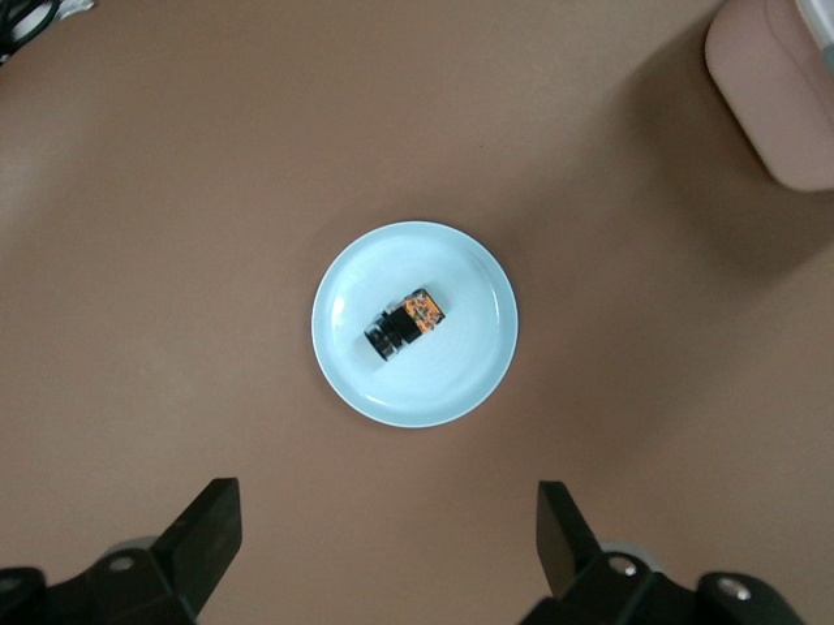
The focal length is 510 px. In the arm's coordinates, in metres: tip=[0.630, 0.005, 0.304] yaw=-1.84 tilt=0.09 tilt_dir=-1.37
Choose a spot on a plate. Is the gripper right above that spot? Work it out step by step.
Plate: pixel (441, 376)
Spot straight below the gripper: (384, 370)
Error right in the image ≈ 0.052 m
Error up in the image ≈ -0.008 m
Image right, in the arm's axes = (cos(yaw), sin(yaw)) = (cos(-1.84), sin(-1.84)) = (-0.266, -0.964)
Image up, in the arm's axes = (-sin(yaw), cos(yaw)) = (0.964, -0.266)
Move = error right × image right + error up × image up = 0.052 × (-0.266, -0.964) + (-0.008) × (0.964, -0.266) = (-0.022, -0.048) m
New position = tip + move = (0.630, 0.005) + (-0.022, -0.048) = (0.608, -0.043) m
Distance to move = √((-0.022)² + (-0.048)²) = 0.053 m
Lined up (within 0.02 m)? 0.053 ≥ 0.02, so no
